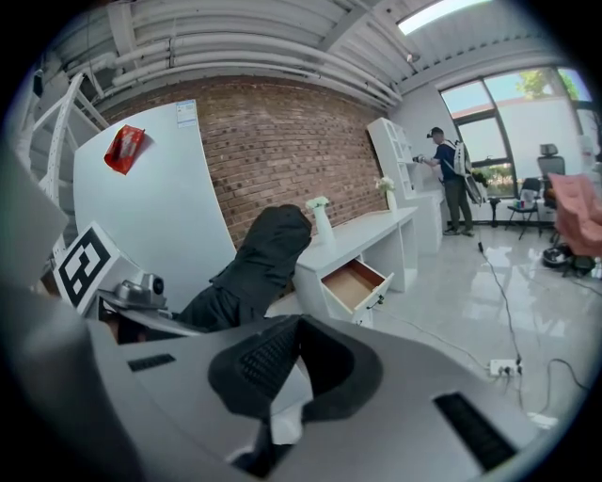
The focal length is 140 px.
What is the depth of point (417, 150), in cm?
195.0
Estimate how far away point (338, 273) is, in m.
0.878
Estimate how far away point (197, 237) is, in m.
0.370
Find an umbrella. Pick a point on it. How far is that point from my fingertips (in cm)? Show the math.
Where the fingertips would meet: pixel (293, 309), depth ≈ 10.7 cm
Umbrella: pixel (256, 265), depth ≈ 12.9 cm
Forward = object depth - fingertip depth = 12.9 - 10.7 = 2.2 cm
Right of the fingertips ≈ -3.6 cm
Down from the fingertips ≈ -3.2 cm
Total distance = √(forward² + right² + down²) = √(2.2² + (-3.6)² + (-3.2)²) = 5.3 cm
